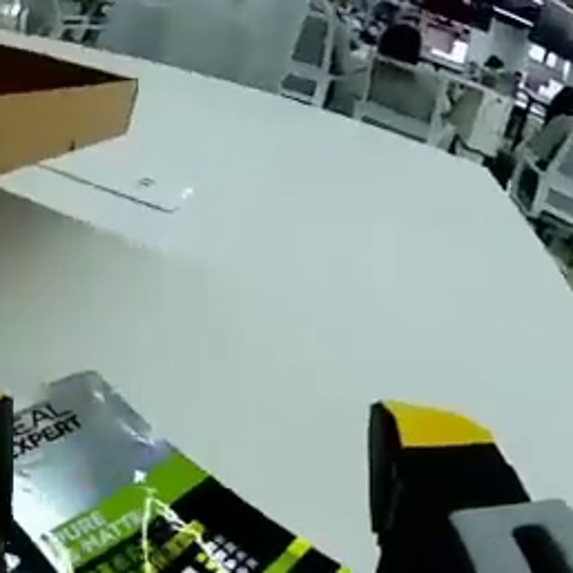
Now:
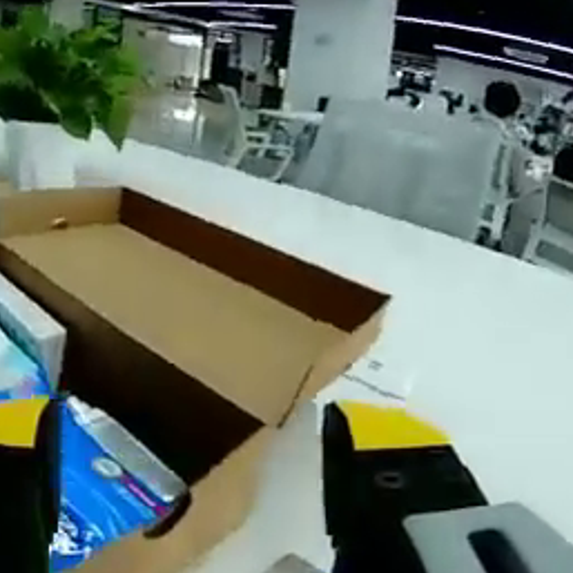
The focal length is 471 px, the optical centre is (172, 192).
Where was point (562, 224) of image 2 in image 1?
[388, 101]
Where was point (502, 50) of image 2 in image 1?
out of view
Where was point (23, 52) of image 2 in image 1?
out of view
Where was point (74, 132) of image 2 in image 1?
out of view
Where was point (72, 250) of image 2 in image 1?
out of view
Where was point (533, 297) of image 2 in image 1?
[350, 144]
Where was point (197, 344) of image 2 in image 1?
out of view
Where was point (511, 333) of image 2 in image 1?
[321, 169]
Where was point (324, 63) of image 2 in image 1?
out of view
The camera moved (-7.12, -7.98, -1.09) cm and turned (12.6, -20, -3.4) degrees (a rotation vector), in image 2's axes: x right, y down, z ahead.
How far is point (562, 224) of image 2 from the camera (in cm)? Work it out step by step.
Same point in image 1: (388, 101)
Lens distortion: too large to triangulate
Depth by eye ≈ 161.9 cm
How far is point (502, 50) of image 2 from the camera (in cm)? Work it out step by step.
Same point in image 1: out of view, so can't triangulate
Depth by eye ≈ 397.2 cm
